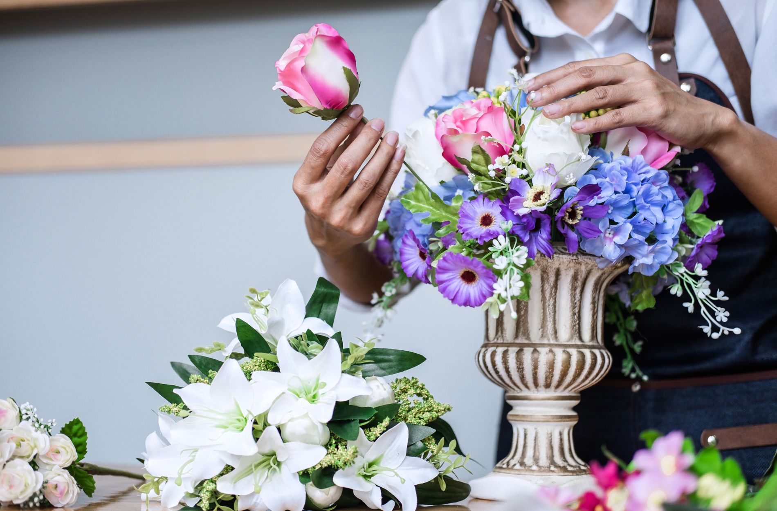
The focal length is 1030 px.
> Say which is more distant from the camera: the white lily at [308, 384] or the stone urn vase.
stone urn vase
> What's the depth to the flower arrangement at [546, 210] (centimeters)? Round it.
99
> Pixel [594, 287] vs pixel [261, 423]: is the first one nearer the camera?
no
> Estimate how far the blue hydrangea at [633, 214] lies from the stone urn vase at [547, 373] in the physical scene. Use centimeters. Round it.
18
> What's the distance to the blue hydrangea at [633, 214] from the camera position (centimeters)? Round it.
99
